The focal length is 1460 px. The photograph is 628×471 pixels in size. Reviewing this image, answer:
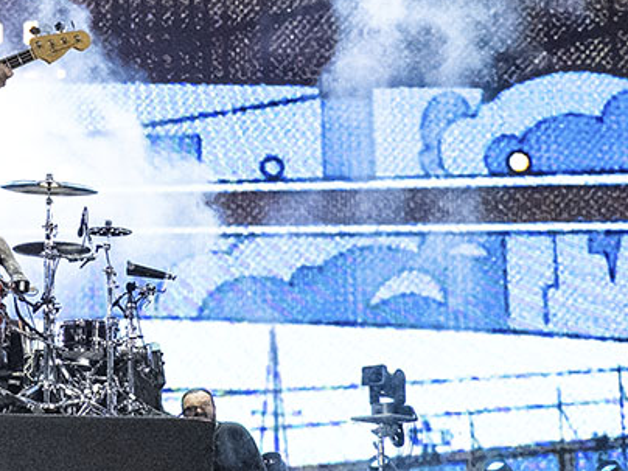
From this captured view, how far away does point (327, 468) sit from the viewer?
396 inches

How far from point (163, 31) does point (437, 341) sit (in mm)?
3046

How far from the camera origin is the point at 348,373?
10.3 metres

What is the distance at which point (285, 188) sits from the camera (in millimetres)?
10674

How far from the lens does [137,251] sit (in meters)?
10.5

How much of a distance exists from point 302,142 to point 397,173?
733mm

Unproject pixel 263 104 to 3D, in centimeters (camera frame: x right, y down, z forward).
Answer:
(-37, -97, 1080)

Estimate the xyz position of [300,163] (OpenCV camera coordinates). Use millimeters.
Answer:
(-96, -525, 10723)

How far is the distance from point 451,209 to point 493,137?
2.02 ft

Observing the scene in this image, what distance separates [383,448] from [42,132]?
3550 millimetres

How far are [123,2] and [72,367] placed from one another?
4.35 m

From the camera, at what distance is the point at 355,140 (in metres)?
10.8

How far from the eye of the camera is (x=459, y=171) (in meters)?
10.7

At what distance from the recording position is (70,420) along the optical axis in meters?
4.58

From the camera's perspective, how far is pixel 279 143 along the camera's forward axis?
10.7m

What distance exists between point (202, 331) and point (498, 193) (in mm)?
2348

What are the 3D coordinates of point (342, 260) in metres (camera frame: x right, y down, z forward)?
(0.21, 0.18, 10.56)

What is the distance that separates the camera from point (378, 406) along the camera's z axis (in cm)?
889
